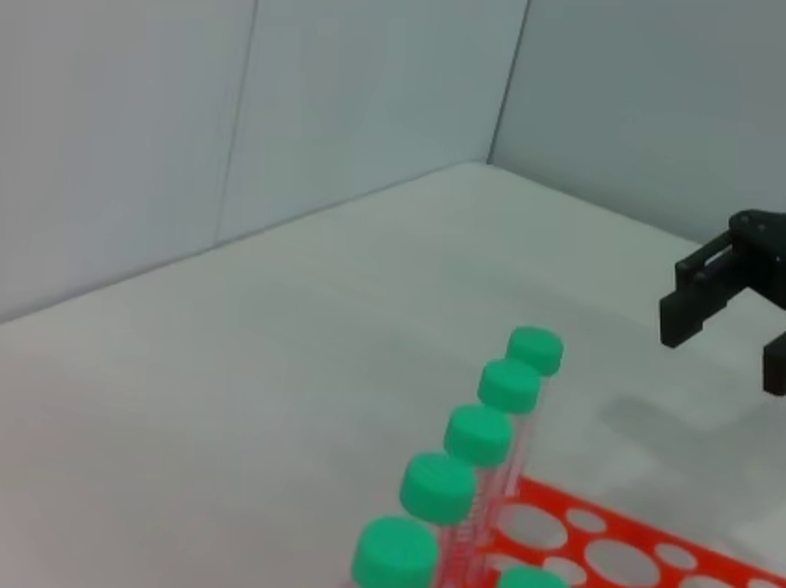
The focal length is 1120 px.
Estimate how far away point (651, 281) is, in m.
0.85
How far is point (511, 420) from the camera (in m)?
0.38
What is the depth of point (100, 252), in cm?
61.3
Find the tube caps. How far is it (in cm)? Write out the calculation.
Pixel: (479, 435)
Edge pixels: (448, 425), (509, 445)
Apparent size = √((509 - 448)² + (445 - 425)²) = 64 px
Real size ≈ 2.1 cm
Depth = focal length · real size / apparent size = 1120 · 2.1 / 64 = 36.8 cm
